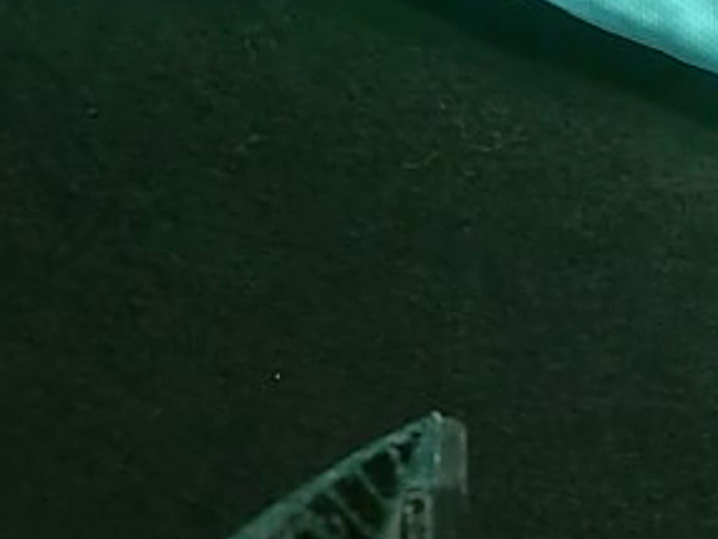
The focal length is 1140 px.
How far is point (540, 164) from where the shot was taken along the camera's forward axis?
0.265 m

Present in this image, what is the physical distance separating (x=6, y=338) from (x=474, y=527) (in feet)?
0.389

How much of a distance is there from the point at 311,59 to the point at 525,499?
4.60 inches

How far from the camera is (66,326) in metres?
0.274

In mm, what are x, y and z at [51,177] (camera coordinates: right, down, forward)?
(-69, -21, 270)

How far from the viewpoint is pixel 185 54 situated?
0.265 metres

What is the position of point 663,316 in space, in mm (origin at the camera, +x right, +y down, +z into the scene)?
(73, 11, 270)

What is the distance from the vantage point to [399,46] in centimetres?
26.3

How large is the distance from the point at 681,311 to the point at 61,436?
0.150 meters

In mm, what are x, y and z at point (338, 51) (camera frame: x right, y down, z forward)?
(-4, -50, 264)

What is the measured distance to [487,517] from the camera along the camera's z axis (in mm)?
277

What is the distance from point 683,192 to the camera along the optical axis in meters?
0.265

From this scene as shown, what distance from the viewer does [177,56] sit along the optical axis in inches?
10.46

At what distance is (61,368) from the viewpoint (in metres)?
0.276

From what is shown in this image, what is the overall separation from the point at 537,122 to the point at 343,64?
0.153ft

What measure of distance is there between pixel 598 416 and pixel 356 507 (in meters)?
0.165

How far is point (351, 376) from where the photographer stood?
0.273 meters

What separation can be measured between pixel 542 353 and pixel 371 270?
46 millimetres
